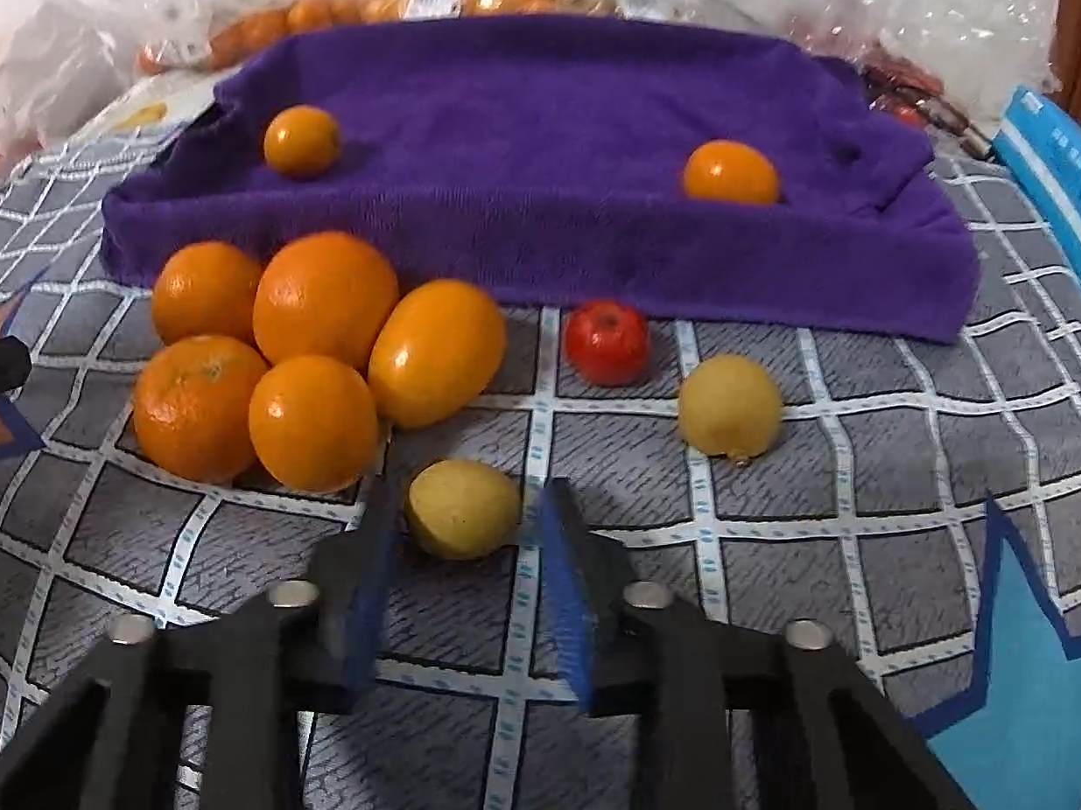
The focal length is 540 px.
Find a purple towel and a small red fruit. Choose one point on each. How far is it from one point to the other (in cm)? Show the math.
Purple towel: at (548, 94), depth ~ 26.3 cm
Small red fruit: at (607, 343), depth ~ 13.9 cm
Difference across the image ~ 13.7 cm
Depth difference = 26.3 - 13.9 = 12.4 cm
Straight-line distance = sqrt(difference across the image**2 + depth difference**2) = sqrt(13.7**2 + 12.4**2) = 18.5 cm
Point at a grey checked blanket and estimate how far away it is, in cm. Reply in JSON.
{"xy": [810, 505], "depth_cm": 11.3}
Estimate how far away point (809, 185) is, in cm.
19.9
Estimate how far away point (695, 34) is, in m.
0.261
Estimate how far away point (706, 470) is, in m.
0.125
